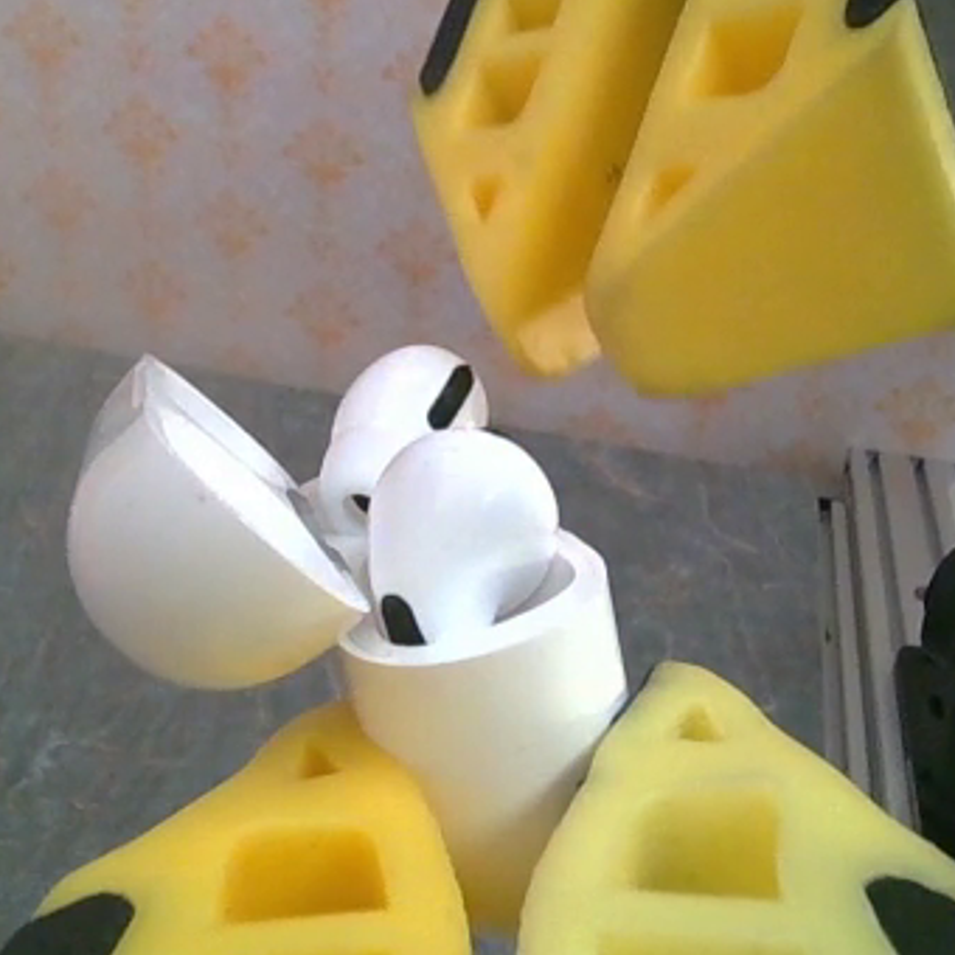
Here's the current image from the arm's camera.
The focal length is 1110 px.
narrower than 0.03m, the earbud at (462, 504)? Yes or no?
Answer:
yes
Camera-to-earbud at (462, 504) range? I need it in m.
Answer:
approximately 0.082m
